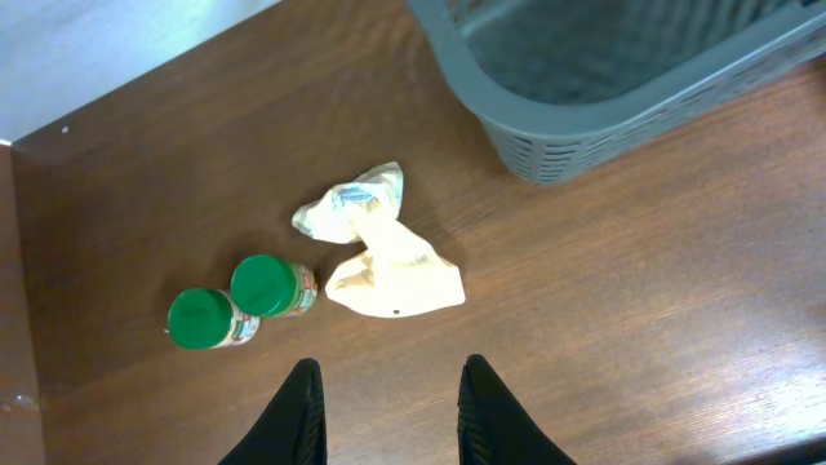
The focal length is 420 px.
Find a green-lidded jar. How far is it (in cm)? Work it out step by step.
Position in the image: (274, 288)
Opposite edges: (232, 276), (314, 300)
Apparent size = √((314 − 232)² + (300 − 276)²) = 85 px
Actual size ≈ 9.4 cm
Distance = focal length × actual size ÷ apparent size = 420 × 9.4 ÷ 85 = 46.4 cm
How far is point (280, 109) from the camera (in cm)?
58.1
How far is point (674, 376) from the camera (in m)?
0.416
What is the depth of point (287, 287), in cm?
44.0
